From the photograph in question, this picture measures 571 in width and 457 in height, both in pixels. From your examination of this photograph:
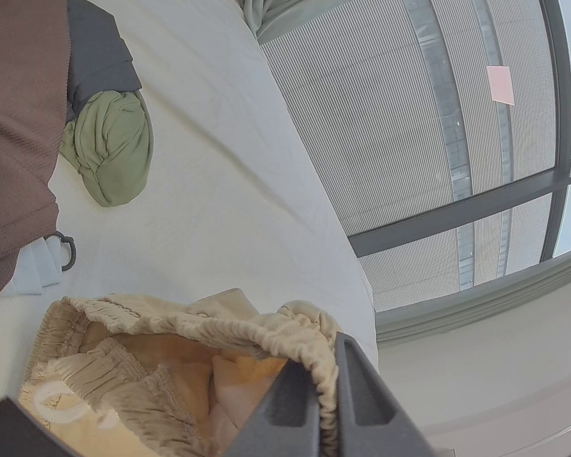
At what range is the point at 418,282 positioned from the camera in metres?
1.56

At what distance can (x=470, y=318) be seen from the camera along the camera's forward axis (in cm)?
151.9

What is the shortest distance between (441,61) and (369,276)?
4.616 feet

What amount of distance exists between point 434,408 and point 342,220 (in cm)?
161.8

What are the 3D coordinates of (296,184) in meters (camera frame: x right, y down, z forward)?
(0.037, -0.152, 0.800)

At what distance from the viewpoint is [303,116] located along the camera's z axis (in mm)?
1127

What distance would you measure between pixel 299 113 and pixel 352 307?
98.5cm

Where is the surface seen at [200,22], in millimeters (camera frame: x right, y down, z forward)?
(-238, -510, 456)

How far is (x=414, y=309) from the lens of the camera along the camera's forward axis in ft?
5.31

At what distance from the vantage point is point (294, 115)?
113.0cm

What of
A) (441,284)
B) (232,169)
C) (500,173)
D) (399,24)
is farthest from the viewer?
(441,284)

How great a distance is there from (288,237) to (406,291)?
1436mm

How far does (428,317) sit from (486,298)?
1.658 feet

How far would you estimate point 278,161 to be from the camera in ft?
2.31

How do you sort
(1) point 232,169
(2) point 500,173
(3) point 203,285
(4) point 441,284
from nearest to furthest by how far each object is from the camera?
1. (3) point 203,285
2. (1) point 232,169
3. (2) point 500,173
4. (4) point 441,284

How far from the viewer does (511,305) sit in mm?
1395

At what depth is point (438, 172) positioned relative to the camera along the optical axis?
1165mm

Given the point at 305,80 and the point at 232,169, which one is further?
the point at 305,80

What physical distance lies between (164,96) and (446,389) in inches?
89.15

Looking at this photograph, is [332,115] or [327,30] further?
[332,115]

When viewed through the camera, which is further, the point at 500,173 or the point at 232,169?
the point at 500,173

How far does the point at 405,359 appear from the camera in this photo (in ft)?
5.50

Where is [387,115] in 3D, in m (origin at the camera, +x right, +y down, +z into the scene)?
(0.511, -0.581, 1.044)
